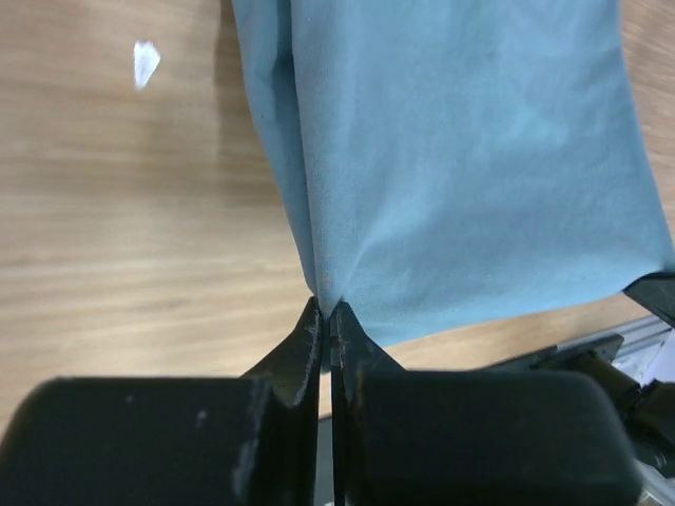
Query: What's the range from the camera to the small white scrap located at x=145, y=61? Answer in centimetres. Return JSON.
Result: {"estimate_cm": 15.4}
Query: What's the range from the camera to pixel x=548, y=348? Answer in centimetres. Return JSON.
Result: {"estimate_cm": 46.4}
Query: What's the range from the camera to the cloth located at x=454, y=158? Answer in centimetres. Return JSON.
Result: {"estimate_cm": 21.8}
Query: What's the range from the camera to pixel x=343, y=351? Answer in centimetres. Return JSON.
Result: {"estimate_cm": 9.4}
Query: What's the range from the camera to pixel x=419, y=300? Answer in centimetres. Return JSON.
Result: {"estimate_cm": 19.0}
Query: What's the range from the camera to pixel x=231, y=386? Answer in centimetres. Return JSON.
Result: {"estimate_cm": 3.3}
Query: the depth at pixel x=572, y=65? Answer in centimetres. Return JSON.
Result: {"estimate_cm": 25.2}
